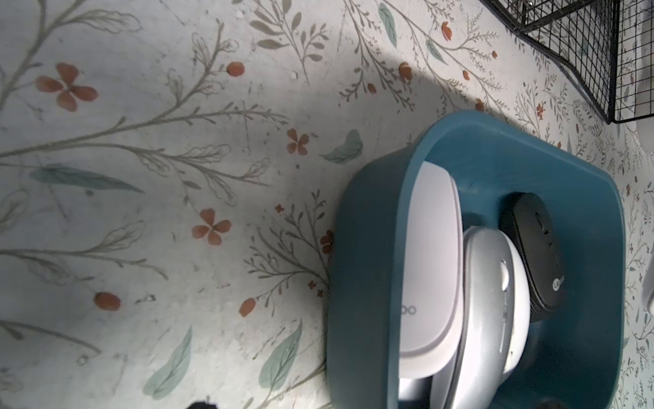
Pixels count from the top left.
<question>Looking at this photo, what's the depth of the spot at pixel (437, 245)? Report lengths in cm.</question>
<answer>Somewhere near 14.2 cm.</answer>
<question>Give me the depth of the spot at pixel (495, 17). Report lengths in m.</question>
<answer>Looks like 0.260 m.</answer>
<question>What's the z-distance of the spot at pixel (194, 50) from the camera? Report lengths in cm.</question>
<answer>That's 14.7 cm.</answer>
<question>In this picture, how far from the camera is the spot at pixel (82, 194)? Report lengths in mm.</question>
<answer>Somewhere near 126 mm.</answer>
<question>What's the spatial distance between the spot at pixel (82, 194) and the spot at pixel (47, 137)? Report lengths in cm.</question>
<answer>Approximately 1.9 cm.</answer>
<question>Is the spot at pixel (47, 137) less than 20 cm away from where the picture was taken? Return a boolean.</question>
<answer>True</answer>
